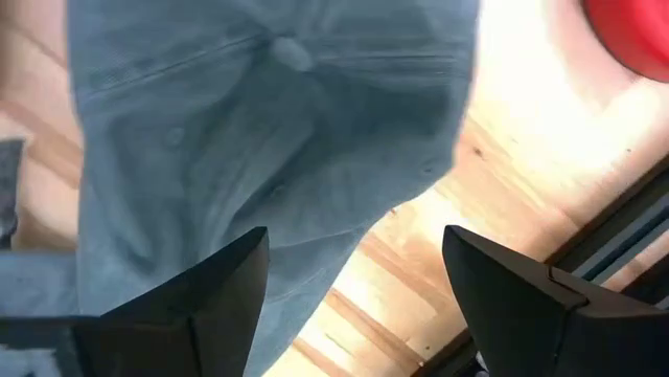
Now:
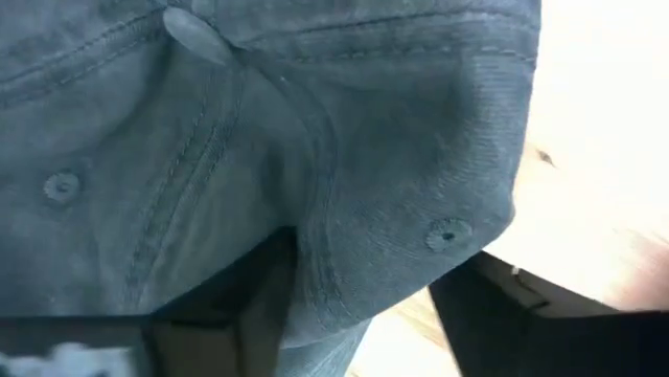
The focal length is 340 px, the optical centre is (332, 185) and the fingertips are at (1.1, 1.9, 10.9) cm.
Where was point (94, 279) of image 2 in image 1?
[185, 199]
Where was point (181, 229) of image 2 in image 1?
[240, 174]
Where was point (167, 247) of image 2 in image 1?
[231, 184]
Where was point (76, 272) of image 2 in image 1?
[177, 193]
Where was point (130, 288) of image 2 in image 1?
[205, 207]
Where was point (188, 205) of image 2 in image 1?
[247, 157]
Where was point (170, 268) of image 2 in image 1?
[229, 198]
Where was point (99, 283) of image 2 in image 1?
[188, 202]
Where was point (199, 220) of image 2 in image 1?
[252, 168]
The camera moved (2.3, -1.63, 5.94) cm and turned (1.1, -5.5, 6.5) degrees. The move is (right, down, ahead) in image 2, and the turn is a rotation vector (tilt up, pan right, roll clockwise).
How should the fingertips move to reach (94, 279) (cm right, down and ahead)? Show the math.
Match in image 1: (185, 199)
Lens distortion: small
Corrected for the turn = (185, 199) rotated by (-1.1, 5.5, -6.5) degrees = (225, 219)
Shift in x = 225 - 94 = 131 px
Pixels from centre = 225 - 332 = -107 px
Depth = (focal length * move right - pixels from centre * move ahead) / shift = (340 * 2.3 - (-107) * 5.94) / 131 = (782 - (-635.58)) / 131 = 1417.58 / 131 = 10.8 cm
Right of the camera = (x - centre x) * depth / focal length = (94 - 332) * 10.8 / 340 = -7.6 cm
Down from the camera = (y - centre y) * depth / focal length = (279 - 185) * 10.8 / 340 = 3.0 cm
Offset = (right, down, depth) - fingertips = (-7.6, 3.0, 10.8) - (1.1, 1.9, 10.9) = (-8.7, 1.1, -0.1) cm
Would closing now pinch that exact spot? no
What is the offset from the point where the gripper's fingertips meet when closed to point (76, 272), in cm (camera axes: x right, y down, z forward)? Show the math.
Match in image 1: (177, 193)
Lens distortion: small
Corrected for the turn = (177, 193) rotated by (-1.1, 5.5, -6.5) degrees = (217, 214)
Shift in x = 217 - 76 = 141 px
Pixels from centre = 217 - 332 = -115 px
Depth = (focal length * move right - pixels from centre * move ahead) / shift = (340 * 2.3 - (-115) * 5.94) / 141 = (782 - (-683.1)) / 141 = 1465.1 / 141 = 10.4 cm
Right of the camera = (x - centre x) * depth / focal length = (76 - 332) * 10.4 / 340 = -7.8 cm
Down from the camera = (y - centre y) * depth / focal length = (272 - 185) * 10.4 / 340 = 2.7 cm
Offset = (right, down, depth) - fingertips = (-7.8, 2.7, 10.4) - (1.1, 1.9, 10.9) = (-8.9, 0.8, -0.5) cm
Would closing now pinch that exact spot? no
